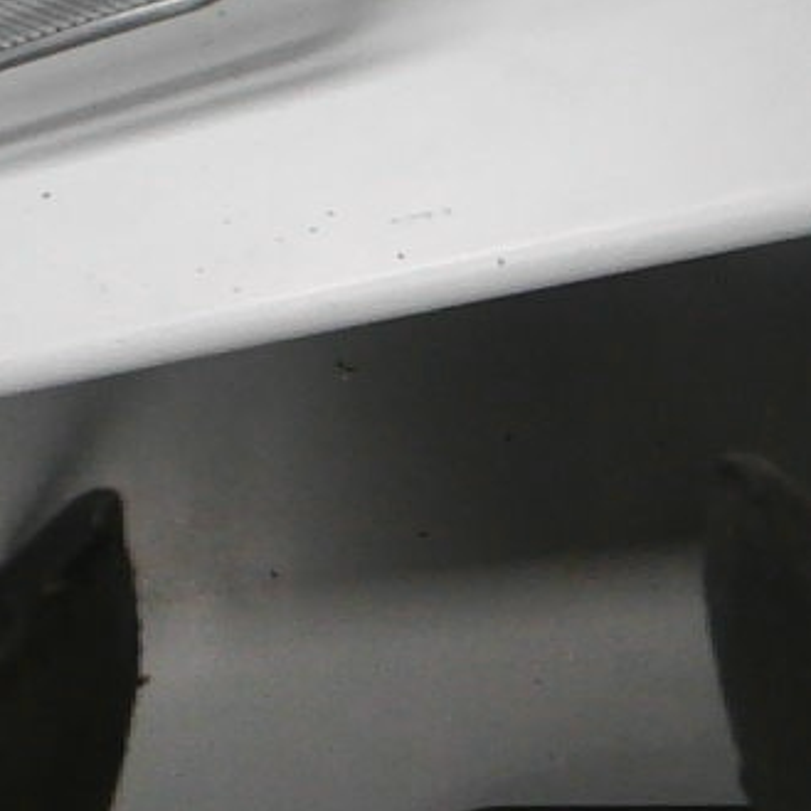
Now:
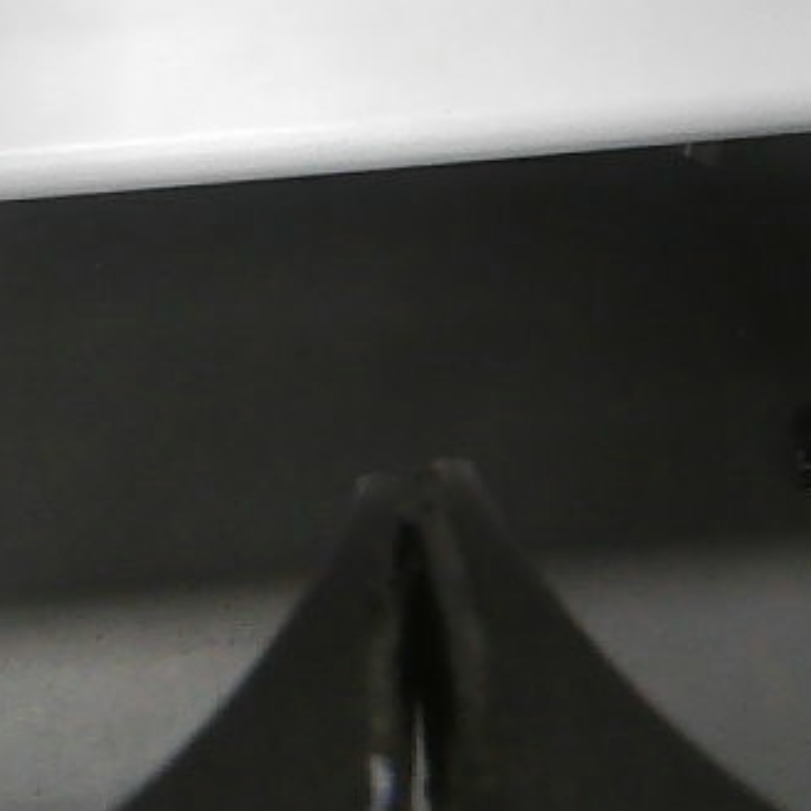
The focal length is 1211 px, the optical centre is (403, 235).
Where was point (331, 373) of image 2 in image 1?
out of view
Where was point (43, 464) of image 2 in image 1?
[572, 416]
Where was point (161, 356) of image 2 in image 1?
[672, 297]
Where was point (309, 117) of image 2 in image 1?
out of view
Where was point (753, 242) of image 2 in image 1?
out of view
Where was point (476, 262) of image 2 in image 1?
out of view
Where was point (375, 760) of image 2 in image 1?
on the gripper
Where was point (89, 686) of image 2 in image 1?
[655, 634]
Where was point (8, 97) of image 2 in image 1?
[515, 180]
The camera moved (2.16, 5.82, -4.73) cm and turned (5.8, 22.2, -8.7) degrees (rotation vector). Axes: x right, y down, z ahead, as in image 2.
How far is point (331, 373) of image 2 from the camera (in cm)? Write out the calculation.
Match in image 1: out of view, so can't triangulate
Depth by eye ≈ 112.4 cm
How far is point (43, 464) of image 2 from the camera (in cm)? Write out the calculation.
Match in image 1: (572, 416)
Lens distortion: small
With the camera's turn undone = (572, 416) rotated by (-5.8, -22.2, 8.7) degrees = (54, 539)
Disparity in y = 539 − 464 = 75 px
Pixels from centre = 539 − 235 = 304 px
Depth = (focal length × move down − pixels from centre × move ahead) ÷ disparity = (1211 × 5.82 − 304 × (-4.73)) ÷ 75 = (7048.02 − (-1437.92)) ÷ 75 = 8485.94 ÷ 75 = 113.1 cm
